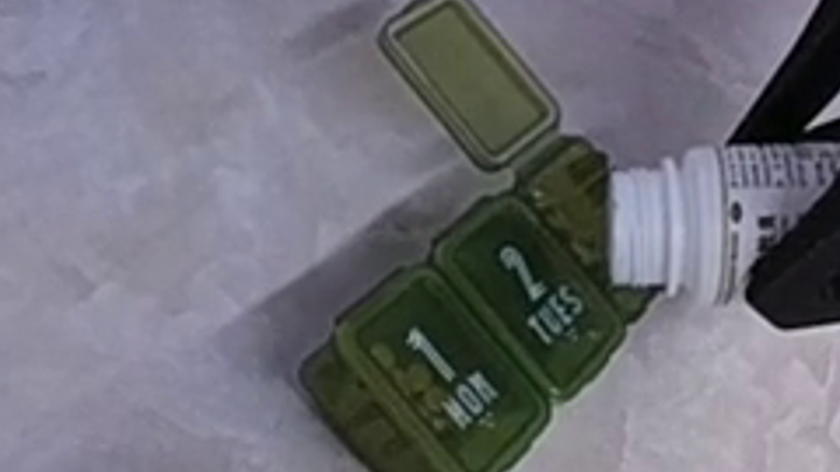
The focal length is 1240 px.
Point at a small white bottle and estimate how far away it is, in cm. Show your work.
Location: (698, 215)
Edge pixels: (731, 145), (731, 298)
Size in pixels = 298 − 145 = 153 px
True size ≈ 3.1 cm
Distance from the camera = focal length × true size ÷ size in pixels = 1240 × 3.1 ÷ 153 = 25.1 cm
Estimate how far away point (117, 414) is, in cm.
22.2
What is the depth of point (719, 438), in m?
0.26
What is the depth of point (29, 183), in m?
0.25
